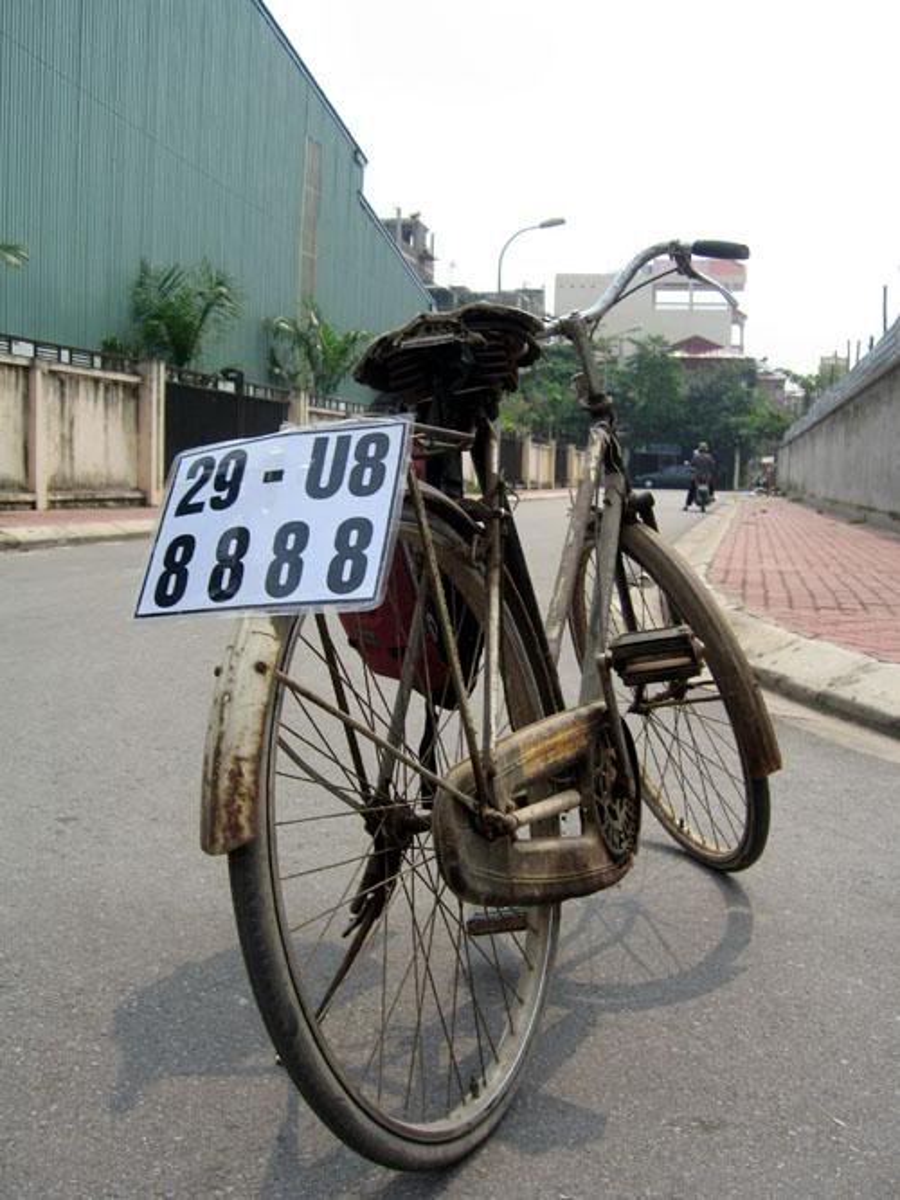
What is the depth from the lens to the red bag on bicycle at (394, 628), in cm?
232.6
